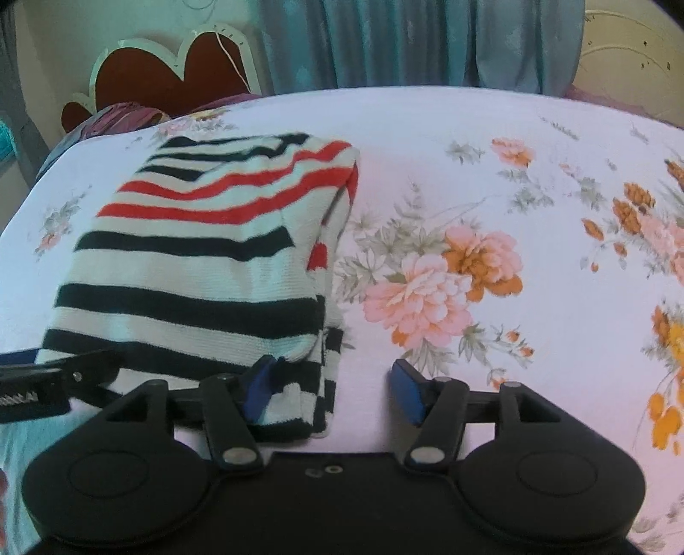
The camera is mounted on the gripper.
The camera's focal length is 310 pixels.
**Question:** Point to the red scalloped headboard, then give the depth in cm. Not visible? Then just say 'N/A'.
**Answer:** (171, 81), 124.4 cm

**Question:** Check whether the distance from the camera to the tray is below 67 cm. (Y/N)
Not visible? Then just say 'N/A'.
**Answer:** N/A

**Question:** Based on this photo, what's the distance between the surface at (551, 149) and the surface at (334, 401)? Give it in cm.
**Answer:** ~36.3 cm

